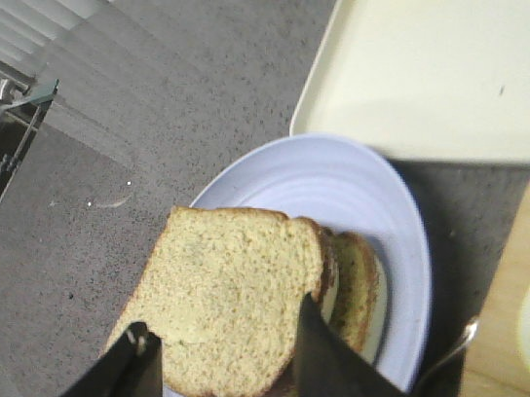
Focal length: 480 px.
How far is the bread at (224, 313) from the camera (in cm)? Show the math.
Real size ~ 10.9 cm
Opposite edges: (184, 395), (275, 211)
Size in pixels = sqrt((275 - 184)**2 + (395 - 211)**2) = 205 px
Distance = focal length * real size / size in pixels = 480 * 10.9 / 205 = 25.5 cm
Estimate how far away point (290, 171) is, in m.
0.32
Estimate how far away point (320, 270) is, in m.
0.23
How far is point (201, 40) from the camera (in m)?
0.54
